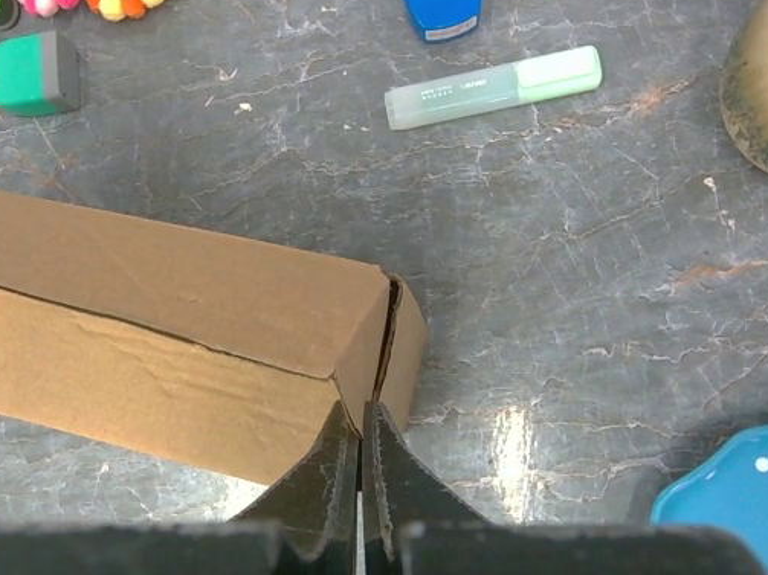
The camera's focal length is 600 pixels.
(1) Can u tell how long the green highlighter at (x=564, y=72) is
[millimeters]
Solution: 116 mm
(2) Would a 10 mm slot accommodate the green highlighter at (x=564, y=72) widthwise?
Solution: no
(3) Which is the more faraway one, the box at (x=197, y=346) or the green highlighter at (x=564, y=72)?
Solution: the green highlighter
